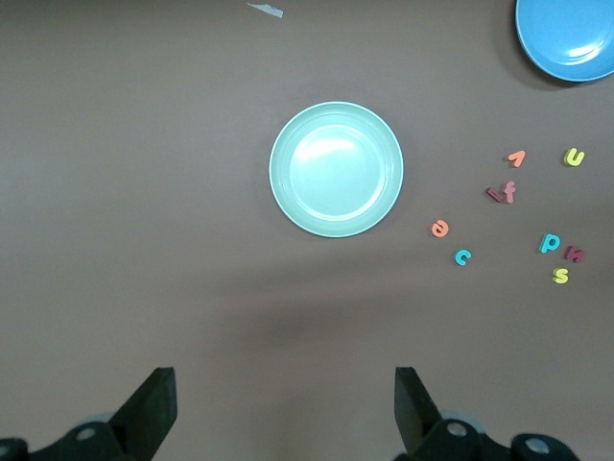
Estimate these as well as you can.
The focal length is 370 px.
How far does the camera sit from the blue plate at x=566, y=39 in mm?
Answer:
Approximately 546 mm.
What's the distance from my viewpoint to the green plate at x=336, y=170 in mm?
Answer:
Approximately 564 mm.
Let's figure out how wide the green plate at x=336, y=170 is. Answer in mm.
Answer:
Approximately 198 mm.
How far do you reckon the blue plate at x=566, y=39 is from the green plate at x=336, y=170 in mm?
Answer:
Approximately 391 mm.
